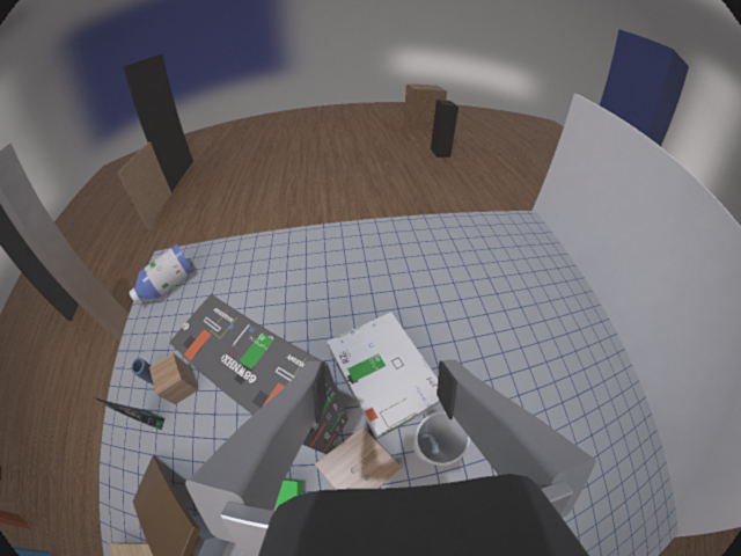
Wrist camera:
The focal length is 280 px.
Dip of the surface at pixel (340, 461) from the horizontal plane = 0 deg
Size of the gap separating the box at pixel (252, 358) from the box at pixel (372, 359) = 21 mm
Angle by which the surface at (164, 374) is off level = 0 deg
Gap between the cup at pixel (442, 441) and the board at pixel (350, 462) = 25 mm
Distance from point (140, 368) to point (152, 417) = 95 mm
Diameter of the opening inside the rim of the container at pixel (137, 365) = 24 mm
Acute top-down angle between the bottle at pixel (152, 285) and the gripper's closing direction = 47 deg
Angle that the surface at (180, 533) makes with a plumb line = 57 deg
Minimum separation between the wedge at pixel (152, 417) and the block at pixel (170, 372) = 31 mm
